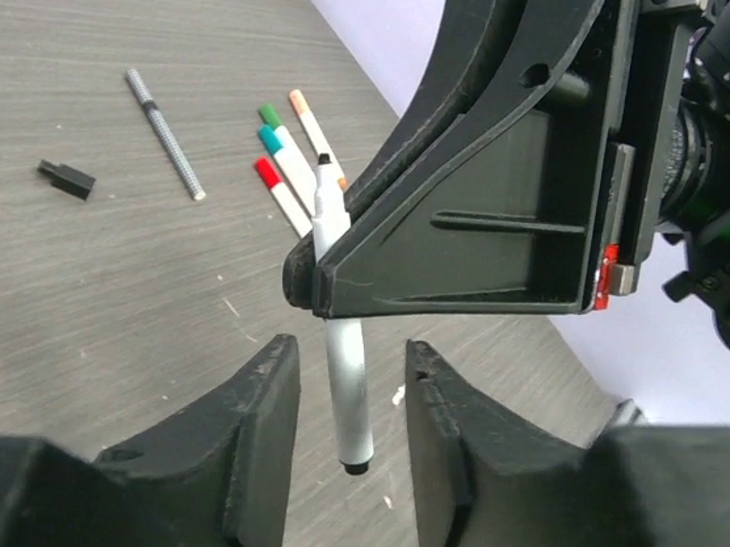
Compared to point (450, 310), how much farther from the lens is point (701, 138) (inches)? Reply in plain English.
Depth difference is 2.1 in.
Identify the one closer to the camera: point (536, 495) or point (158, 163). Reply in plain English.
point (536, 495)
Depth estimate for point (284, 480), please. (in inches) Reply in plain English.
Its depth is about 4.9 in.
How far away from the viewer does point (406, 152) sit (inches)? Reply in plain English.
About 5.9 in from the camera.
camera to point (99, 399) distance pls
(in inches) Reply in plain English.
12.0 in from the camera.
